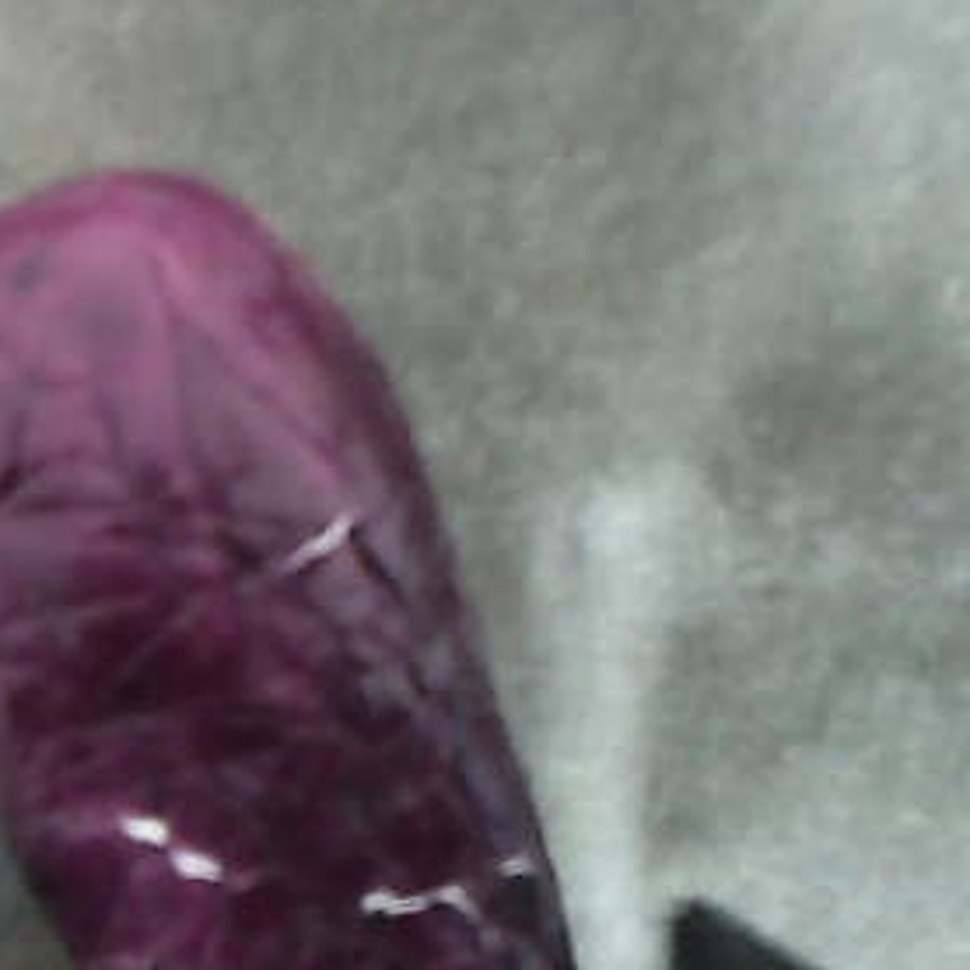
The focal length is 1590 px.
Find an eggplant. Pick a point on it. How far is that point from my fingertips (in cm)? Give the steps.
Where the fingertips would meet: at (267, 957), depth: about 13.3 cm
Eggplant: at (176, 555), depth: about 10.6 cm
Ahead = object depth - fingertip depth = 10.6 - 13.3 = -2.7 cm
Right of the fingertips: about -0.6 cm
Down from the fingertips: about -3.2 cm
Total distance = sqrt(ahead^2 + right^2 + down^2) = sqrt((-2.7)^2 + (-0.6)^2 + (-3.2)^2) = 4.2 cm
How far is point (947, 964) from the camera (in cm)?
15.7
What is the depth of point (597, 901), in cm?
15.2
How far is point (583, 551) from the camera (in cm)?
15.0
